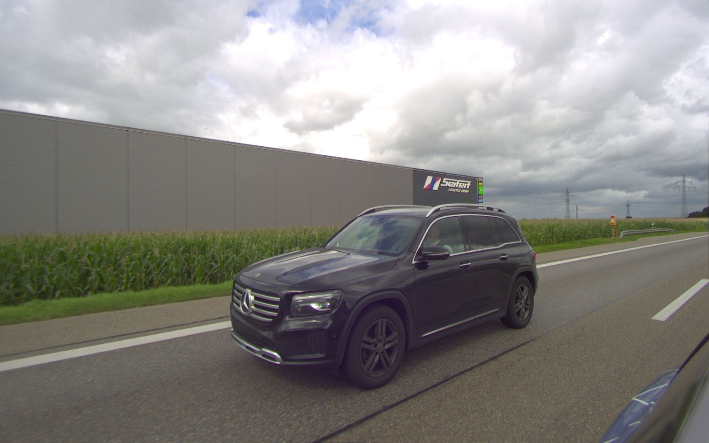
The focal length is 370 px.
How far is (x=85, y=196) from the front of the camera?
45.7 meters

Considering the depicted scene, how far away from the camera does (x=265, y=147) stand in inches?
2436

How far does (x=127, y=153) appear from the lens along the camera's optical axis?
48.8 metres

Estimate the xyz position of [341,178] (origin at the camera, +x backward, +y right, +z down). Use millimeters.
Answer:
(-72539, -1699, -7348)

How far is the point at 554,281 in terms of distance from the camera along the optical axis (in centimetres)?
869

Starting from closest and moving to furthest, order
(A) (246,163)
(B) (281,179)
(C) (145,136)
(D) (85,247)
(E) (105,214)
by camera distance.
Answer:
(D) (85,247)
(E) (105,214)
(C) (145,136)
(A) (246,163)
(B) (281,179)

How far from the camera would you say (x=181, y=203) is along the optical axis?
53048mm

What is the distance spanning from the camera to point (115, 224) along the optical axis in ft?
156

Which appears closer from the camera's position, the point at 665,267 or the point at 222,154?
the point at 665,267

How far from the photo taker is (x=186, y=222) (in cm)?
5342

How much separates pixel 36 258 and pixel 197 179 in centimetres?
4704

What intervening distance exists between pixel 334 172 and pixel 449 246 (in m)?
68.2

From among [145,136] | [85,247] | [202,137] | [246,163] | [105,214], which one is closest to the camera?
[85,247]

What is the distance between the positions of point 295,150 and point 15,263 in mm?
57328

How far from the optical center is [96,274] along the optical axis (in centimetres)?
1043

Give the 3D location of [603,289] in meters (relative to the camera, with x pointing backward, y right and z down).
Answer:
(-7.76, 5.37, 1.48)

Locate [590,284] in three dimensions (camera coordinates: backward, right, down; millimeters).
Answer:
(-8308, 5450, 1470)

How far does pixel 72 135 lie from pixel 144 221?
12932 mm

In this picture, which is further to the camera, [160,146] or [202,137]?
[202,137]

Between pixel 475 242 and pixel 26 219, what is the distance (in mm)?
53766

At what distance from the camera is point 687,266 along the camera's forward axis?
459 inches

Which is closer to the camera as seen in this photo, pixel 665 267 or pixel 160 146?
pixel 665 267

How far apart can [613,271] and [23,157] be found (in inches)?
2184
